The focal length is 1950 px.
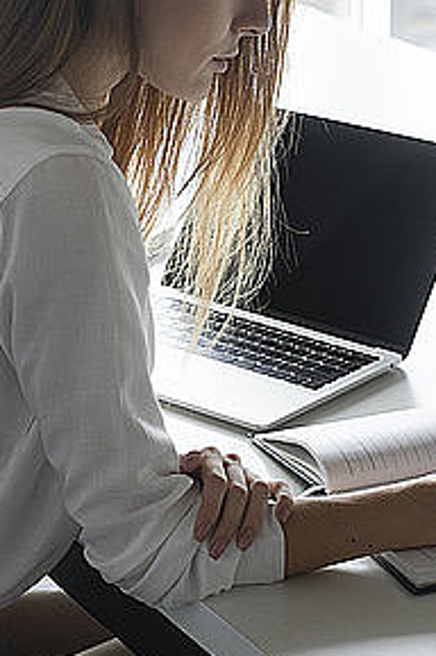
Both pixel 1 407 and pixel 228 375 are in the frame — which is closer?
pixel 1 407

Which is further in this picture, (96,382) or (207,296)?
(207,296)

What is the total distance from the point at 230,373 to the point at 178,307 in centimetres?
16

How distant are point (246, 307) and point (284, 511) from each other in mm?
470

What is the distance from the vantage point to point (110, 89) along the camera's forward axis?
147 cm

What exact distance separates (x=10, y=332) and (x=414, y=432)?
13.6 inches

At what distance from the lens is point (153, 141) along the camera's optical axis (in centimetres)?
161

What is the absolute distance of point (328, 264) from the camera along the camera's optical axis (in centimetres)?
173

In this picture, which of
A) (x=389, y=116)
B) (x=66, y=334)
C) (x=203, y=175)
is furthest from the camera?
(x=389, y=116)

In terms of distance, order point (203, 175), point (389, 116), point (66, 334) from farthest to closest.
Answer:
point (389, 116) → point (203, 175) → point (66, 334)

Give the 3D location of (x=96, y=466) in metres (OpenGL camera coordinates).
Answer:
(-0.08, -0.09, -1.27)

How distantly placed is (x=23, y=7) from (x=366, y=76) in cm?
125

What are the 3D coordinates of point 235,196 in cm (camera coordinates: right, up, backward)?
(1, 11, -163)

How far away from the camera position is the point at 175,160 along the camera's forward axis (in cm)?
164

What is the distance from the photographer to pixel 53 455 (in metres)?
1.29

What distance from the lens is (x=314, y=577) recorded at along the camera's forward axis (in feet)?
4.39

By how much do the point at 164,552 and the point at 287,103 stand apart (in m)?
1.21

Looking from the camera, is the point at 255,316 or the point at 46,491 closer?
the point at 46,491

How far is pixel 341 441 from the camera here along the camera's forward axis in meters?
1.46

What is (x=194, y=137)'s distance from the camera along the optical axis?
1.72m

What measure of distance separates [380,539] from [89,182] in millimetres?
315

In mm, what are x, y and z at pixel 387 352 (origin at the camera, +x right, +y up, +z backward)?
(146, -22, -1689)

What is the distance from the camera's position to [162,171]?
1.65m
